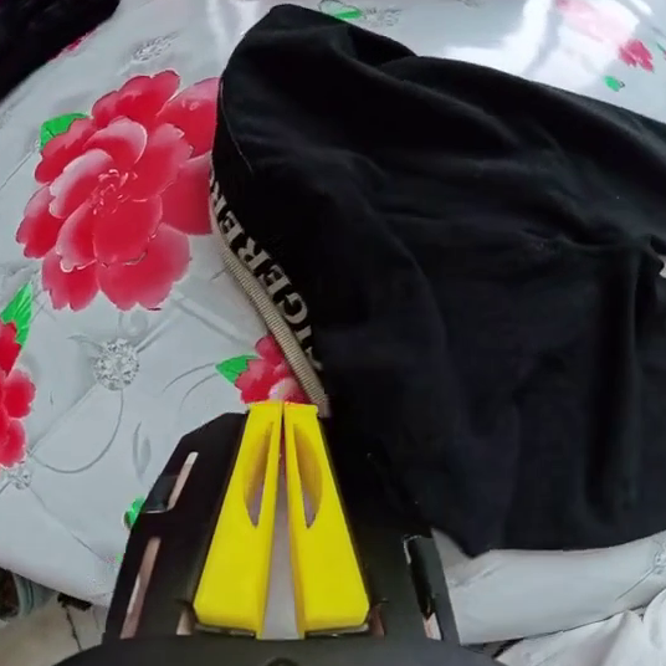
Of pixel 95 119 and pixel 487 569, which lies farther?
pixel 95 119

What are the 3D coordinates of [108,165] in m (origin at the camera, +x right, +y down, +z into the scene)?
(-0.162, -0.135, 0.218)

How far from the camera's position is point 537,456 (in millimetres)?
176

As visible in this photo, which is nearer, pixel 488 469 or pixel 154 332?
pixel 488 469

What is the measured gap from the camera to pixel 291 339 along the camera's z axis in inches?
7.37

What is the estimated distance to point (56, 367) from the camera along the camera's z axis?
0.645 feet

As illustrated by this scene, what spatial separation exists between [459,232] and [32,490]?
0.339m

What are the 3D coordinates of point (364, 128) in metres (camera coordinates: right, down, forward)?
(0.022, -0.129, 0.204)

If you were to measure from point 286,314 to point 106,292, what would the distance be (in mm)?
129

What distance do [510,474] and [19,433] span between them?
33.9cm

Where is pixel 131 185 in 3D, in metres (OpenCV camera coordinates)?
(-0.138, -0.111, 0.214)

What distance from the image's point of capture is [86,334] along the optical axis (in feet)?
0.656

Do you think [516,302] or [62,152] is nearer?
[516,302]

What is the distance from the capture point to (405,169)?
0.204 m

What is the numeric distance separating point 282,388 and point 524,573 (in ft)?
0.623

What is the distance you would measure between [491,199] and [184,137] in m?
0.206

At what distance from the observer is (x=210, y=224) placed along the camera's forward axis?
0.683 ft

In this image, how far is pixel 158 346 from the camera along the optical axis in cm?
19.7

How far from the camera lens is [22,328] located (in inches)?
7.97

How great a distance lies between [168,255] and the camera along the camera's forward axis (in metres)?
0.206
